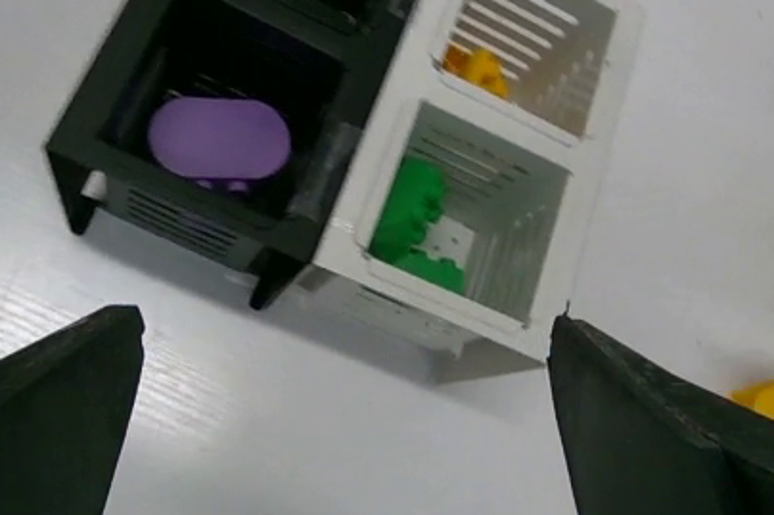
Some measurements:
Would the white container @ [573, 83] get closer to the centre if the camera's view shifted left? No.
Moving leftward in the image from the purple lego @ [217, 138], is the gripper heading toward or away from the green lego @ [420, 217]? Away from.
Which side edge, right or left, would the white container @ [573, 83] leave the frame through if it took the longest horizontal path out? Left.
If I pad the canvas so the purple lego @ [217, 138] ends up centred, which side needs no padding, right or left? Right.
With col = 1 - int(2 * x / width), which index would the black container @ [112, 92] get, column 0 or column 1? Column 1.
